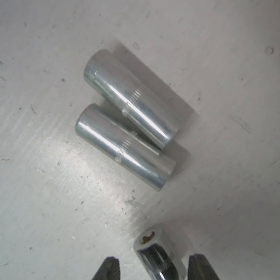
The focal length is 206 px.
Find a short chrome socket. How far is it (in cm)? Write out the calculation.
Location: (162, 264)
Edges: (144, 268), (176, 251)
Span in the image = sqrt((176 - 144)^2 + (268 - 251)^2) = 36 px
Real span: about 1.8 cm
Distance from the camera = focal length * real span / span in the image = 206 * 1.8 / 36 = 10.3 cm
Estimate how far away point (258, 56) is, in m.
0.09
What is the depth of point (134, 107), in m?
0.09
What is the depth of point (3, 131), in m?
0.11
